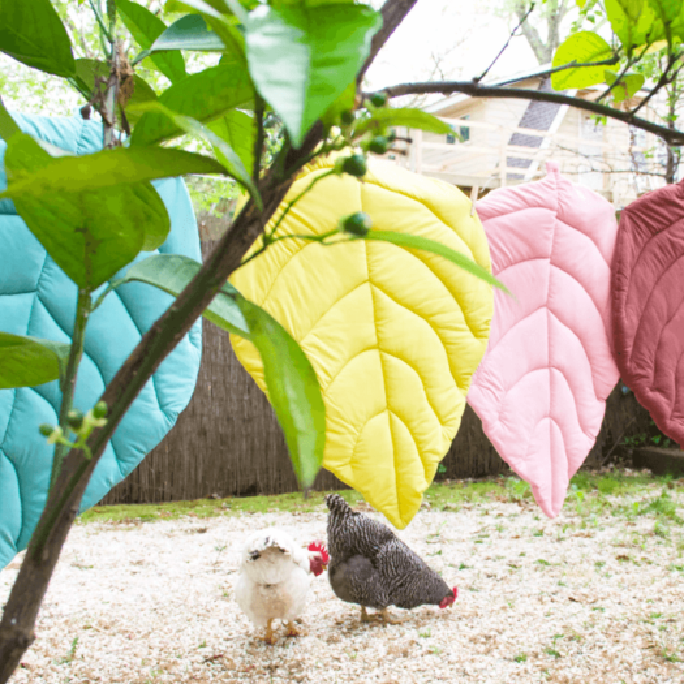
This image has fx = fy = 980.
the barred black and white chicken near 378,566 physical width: 21 cm
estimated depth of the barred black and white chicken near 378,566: 260 cm
